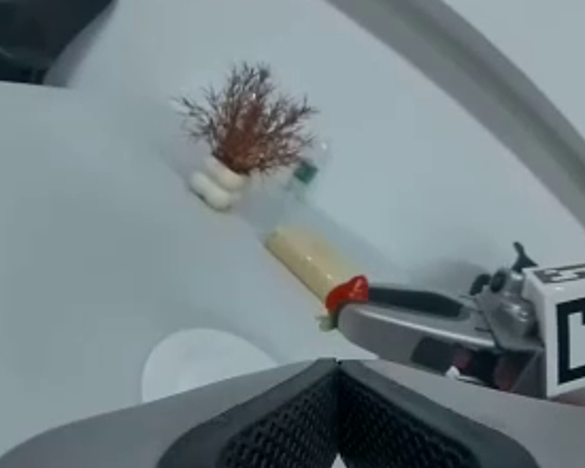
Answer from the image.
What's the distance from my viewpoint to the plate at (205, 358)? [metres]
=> It's about 0.293 m away.
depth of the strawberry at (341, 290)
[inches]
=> The camera is 8.8 in from the strawberry at (341, 290).
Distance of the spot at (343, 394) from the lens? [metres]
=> That's 0.103 m.
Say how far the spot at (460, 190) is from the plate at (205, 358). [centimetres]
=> approx 96.7 cm
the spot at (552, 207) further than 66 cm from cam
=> yes
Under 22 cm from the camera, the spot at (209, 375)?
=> no
